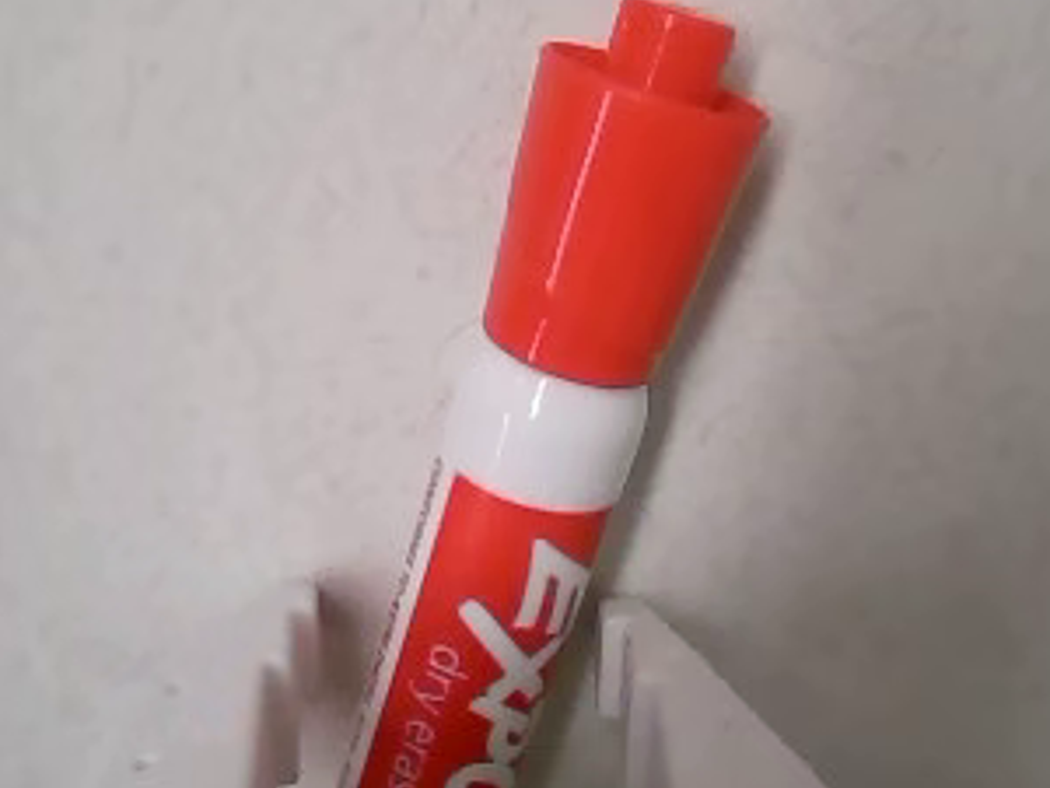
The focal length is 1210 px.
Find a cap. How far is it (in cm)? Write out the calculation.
Location: (624, 222)
Edges: (580, 379), (674, 5)
Size in pixels = √((674 − 580)² + (379 − 5)²) = 386 px
Physical size ≈ 3.3 cm
Distance = focal length × physical size ÷ size in pixels = 1210 × 3.3 ÷ 386 = 10.3 cm
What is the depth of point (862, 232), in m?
0.114
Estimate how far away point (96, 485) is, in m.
0.128
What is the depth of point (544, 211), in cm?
10.6
